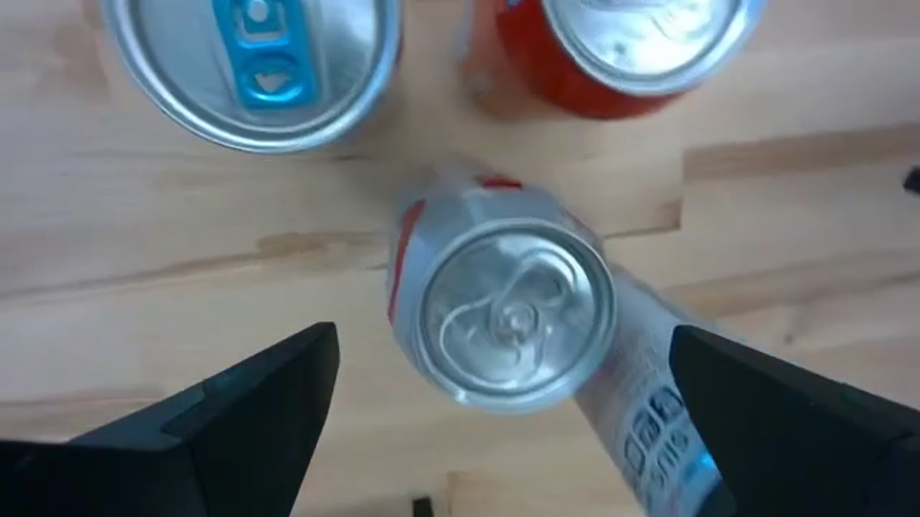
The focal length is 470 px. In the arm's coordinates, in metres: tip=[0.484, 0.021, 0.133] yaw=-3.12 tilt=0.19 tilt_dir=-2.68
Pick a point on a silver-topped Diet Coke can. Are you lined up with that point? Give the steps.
Silver-topped Diet Coke can: pixel (506, 319)
Spot straight below the gripper: (498, 329)
Offset right in the picture ~ 0.002 m
Offset up in the picture ~ 0.003 m
Picture right, in the arm's axes = (cos(yaw), sin(yaw)) = (cos(-3.12), sin(-3.12)) = (-1.000, -0.022)
Picture up, in the arm's axes = (-sin(yaw), cos(yaw)) = (0.022, -1.000)
Move = offset right * picture right + offset up * picture up = 0.002 * (-1.000, -0.022) + 0.003 * (0.022, -1.000) = (-0.002, -0.003) m
Goal = tip + move = (0.484, 0.021) + (-0.002, -0.003) = (0.482, 0.018) m
Length of the move = sqrt((-0.002)**2 + (-0.003)**2) = 0.004 m
Lined up (within 0.02 m)? 0.004 < 0.02, so yes
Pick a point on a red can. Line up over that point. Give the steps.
Red can: pixel (633, 50)
Spot straight below the gripper: (498, 329)
Offset right in the picture ~ 0.029 m
Offset up in the picture ~ 0.065 m
Picture right, in the arm's axes = (cos(yaw), sin(yaw)) = (cos(-3.12), sin(-3.12)) = (-1.000, -0.022)
Picture up, in the arm's axes = (-sin(yaw), cos(yaw)) = (0.022, -1.000)
Move = offset right * picture right + offset up * picture up = 0.029 * (-1.000, -0.022) + 0.065 * (0.022, -1.000) = (-0.028, -0.066) m
Goal = tip + move = (0.484, 0.021) + (-0.028, -0.066) = (0.456, -0.045) m
Length of the move = sqrt((-0.028)**2 + (-0.066)**2) = 0.072 m
Lined up already (within 0.02 m)? 0.072 >= 0.02, so no
